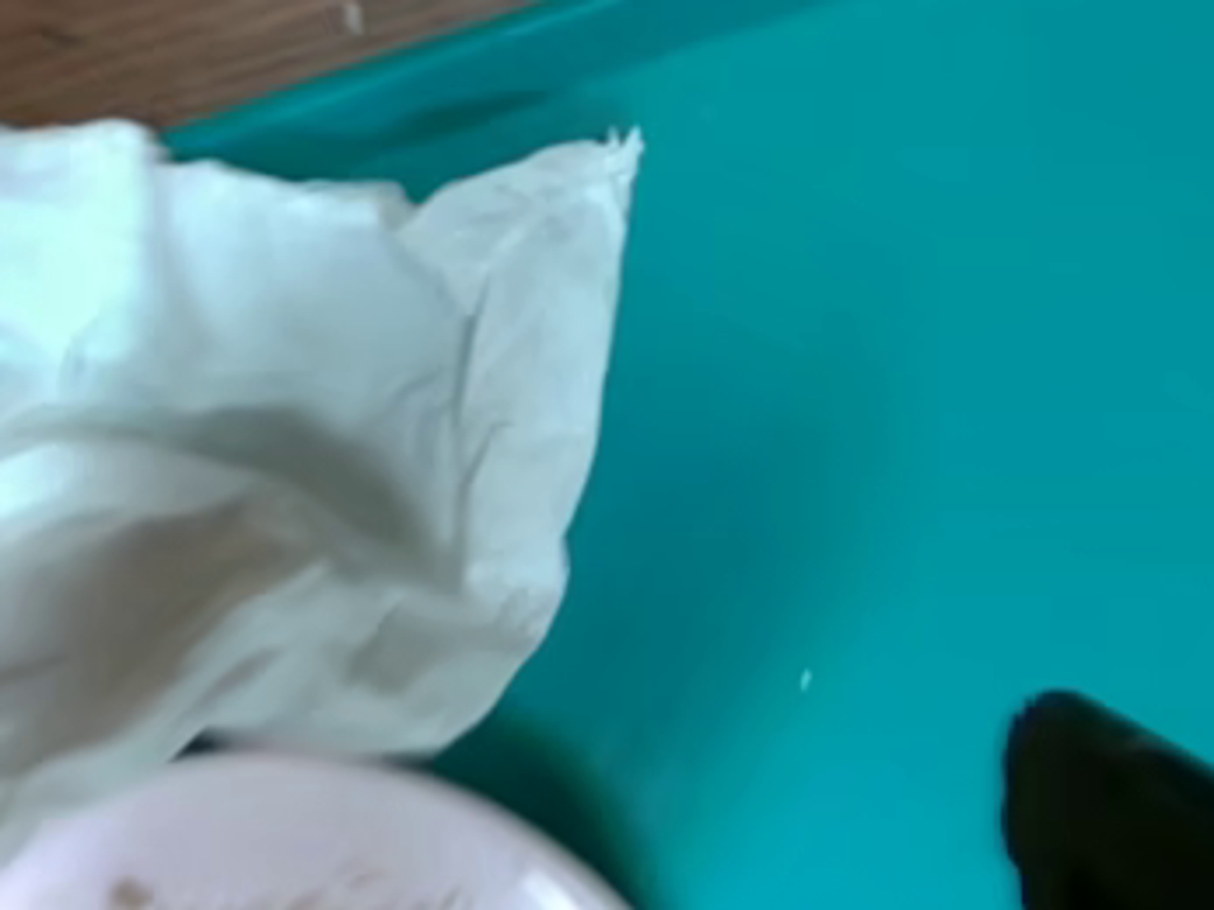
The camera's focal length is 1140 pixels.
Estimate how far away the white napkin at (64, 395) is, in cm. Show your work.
Actual size ≈ 12.7 cm
Endpoints: (53, 812), (72, 130)
Size in the image = √((72 - 53)² + (812 - 130)²) = 682 px
Depth = focal length · actual size / size in the image = 1140 · 12.7 / 682 = 21.2 cm
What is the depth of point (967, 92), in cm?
22.8
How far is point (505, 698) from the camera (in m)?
0.240
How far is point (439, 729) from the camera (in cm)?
21.8
